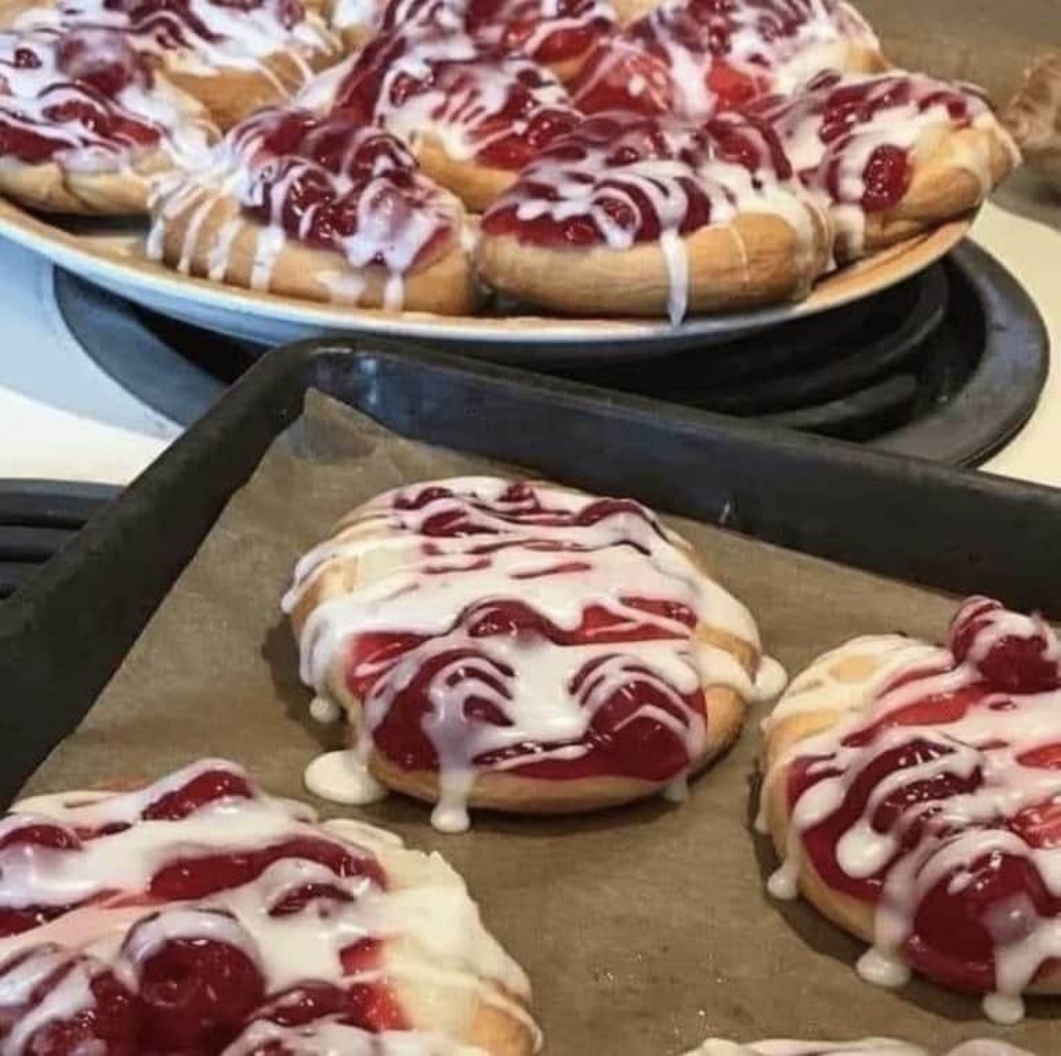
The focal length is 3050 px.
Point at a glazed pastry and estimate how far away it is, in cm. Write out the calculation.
Pixel: (517, 651)
Edge pixels: (293, 626), (774, 676)
Span in the image = √((774 - 293)² + (676 - 626)²) = 484 px
Real span ≈ 9.3 cm
Depth = focal length · real span / span in the image = 3050 · 9.3 / 484 = 58.6 cm
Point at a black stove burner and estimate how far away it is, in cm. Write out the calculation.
Pixel: (774, 375)
Edge pixels: (90, 354), (1043, 368)
Span in the image = √((1043 - 90)² + (368 - 354)²) = 953 px
Real span ≈ 23.1 cm
Depth = focal length · real span / span in the image = 3050 · 23.1 / 953 = 73.9 cm
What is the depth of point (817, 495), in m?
0.62
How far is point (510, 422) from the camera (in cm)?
64.2
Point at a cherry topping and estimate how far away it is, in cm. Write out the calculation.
Pixel: (194, 987)
Edge pixels: (159, 914), (221, 1048)
Span in the image = √((221 - 159)² + (1048 - 914)²) = 148 px
Real span ≈ 2.4 cm
Depth = focal length · real span / span in the image = 3050 · 2.4 / 148 = 49.5 cm
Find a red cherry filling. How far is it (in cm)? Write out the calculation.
Pixel: (471, 668)
Edge pixels: (350, 682), (703, 706)
Span in the image = √((703 - 350)² + (706 - 682)²) = 354 px
Real span ≈ 6.7 cm
Depth = focal length · real span / span in the image = 3050 · 6.7 / 354 = 57.7 cm
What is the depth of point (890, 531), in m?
0.62
